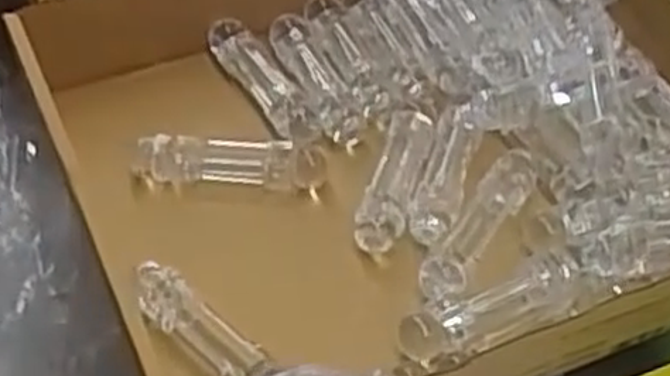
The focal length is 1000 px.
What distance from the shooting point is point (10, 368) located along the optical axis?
1.889 feet

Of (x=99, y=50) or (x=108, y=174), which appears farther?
(x=99, y=50)

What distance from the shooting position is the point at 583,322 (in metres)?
0.384

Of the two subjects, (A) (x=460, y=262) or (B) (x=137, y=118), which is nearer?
(A) (x=460, y=262)

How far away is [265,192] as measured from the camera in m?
0.489

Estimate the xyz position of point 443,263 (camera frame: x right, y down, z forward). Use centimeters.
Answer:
(4.8, 3.3, 43.9)

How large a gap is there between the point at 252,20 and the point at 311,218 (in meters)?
0.131

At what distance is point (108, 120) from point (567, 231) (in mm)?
230

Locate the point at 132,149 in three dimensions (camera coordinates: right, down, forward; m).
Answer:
(-0.097, -0.018, 0.483)

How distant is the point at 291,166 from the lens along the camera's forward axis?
484 mm

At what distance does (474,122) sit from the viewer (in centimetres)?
49.3

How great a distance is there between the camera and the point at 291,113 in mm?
509

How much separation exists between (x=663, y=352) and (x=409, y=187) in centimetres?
13.5

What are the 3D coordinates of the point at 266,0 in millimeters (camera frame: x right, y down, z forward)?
(-37, -101, 550)

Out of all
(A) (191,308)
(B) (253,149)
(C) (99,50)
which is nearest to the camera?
(A) (191,308)

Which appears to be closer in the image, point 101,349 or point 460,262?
point 460,262

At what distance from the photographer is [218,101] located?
528 millimetres

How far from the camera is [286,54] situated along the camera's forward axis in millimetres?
544

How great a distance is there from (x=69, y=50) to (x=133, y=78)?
0.036 meters

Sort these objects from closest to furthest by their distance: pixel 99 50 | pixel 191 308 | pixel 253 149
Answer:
pixel 191 308 < pixel 253 149 < pixel 99 50

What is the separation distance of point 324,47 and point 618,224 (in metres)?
0.209

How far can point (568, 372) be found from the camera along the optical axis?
0.417m

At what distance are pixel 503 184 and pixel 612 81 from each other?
79 mm
